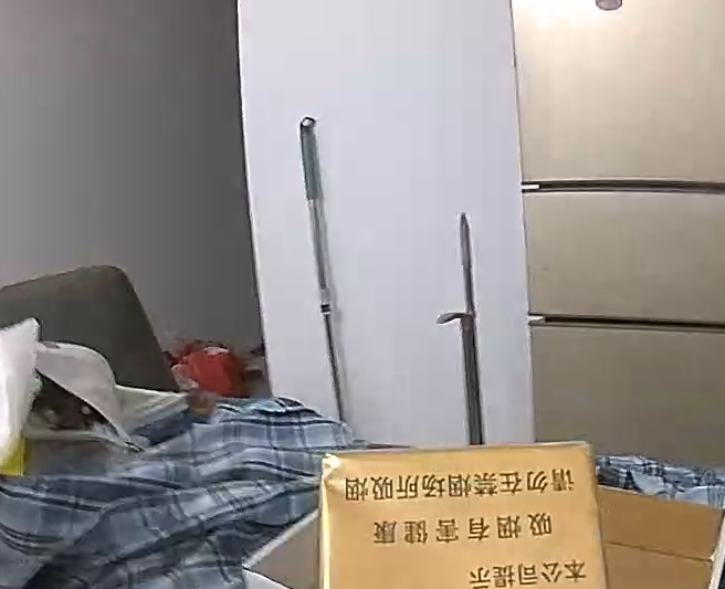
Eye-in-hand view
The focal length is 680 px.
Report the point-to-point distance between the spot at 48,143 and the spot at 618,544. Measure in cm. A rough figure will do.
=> 298 cm
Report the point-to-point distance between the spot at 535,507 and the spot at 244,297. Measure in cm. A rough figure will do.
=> 384 cm
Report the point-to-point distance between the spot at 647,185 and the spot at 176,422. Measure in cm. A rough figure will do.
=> 86 cm
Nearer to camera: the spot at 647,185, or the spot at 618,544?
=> The spot at 618,544
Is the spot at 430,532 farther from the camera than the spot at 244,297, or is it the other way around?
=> The spot at 244,297
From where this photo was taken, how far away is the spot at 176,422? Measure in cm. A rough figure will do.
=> 73 cm
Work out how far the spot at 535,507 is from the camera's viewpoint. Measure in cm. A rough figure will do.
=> 11 cm
